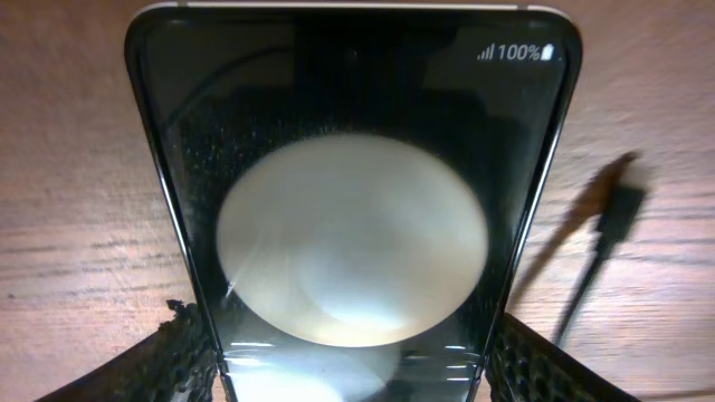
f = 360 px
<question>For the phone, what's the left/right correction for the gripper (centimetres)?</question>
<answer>Right by 0.9 centimeters</answer>
